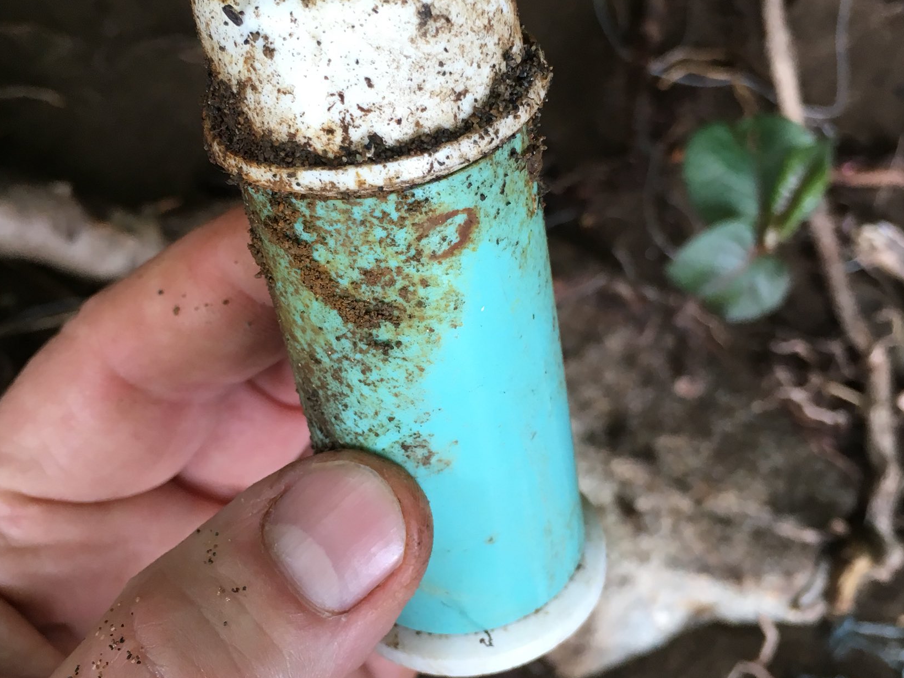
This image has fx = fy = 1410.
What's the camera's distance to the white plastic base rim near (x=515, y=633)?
Approximately 0.19 meters.

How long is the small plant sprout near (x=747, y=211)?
Approximately 0.04 meters.

